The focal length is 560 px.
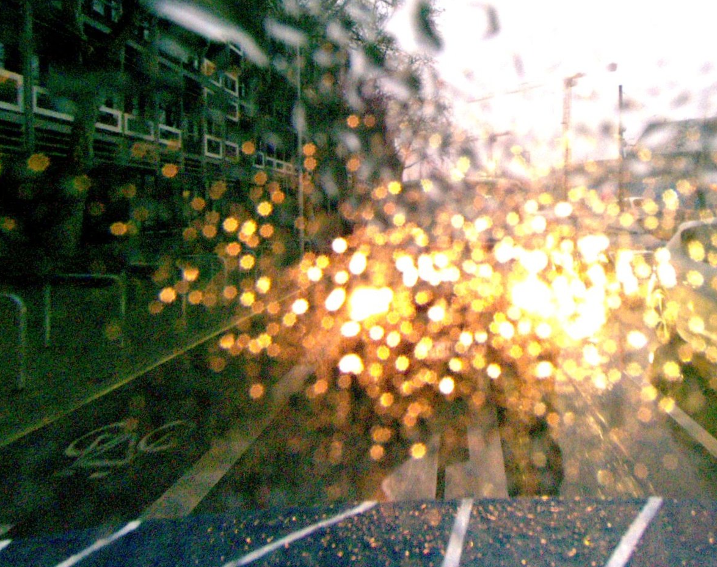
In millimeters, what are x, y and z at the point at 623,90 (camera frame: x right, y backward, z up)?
(18114, -33936, 13078)

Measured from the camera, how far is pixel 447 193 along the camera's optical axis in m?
5.82

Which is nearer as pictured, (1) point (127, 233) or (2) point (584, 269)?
(2) point (584, 269)

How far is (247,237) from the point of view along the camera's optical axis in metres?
25.1

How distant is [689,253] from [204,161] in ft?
93.0

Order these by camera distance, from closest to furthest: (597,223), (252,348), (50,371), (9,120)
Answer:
(50,371) → (252,348) → (597,223) → (9,120)

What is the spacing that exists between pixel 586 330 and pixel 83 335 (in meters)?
8.06

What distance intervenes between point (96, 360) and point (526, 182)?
220ft

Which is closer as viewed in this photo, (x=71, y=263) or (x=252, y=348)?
(x=252, y=348)

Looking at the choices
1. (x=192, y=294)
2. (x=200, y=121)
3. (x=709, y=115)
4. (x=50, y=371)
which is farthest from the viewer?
(x=200, y=121)

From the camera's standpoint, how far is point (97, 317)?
10.0 m

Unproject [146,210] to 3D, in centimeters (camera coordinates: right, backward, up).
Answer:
(-925, -2773, 353)

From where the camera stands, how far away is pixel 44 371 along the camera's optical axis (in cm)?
691

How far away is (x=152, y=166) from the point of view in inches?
1014

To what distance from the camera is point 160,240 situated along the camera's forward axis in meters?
28.9

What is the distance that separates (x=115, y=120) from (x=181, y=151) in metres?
5.40

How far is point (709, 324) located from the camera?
14.5 ft

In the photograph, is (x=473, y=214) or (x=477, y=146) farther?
(x=477, y=146)

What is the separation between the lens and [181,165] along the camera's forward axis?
28251mm

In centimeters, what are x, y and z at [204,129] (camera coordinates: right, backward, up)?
(-764, -3045, 814)

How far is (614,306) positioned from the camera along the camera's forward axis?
376 inches

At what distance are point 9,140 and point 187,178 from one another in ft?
44.7

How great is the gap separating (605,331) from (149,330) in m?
7.47
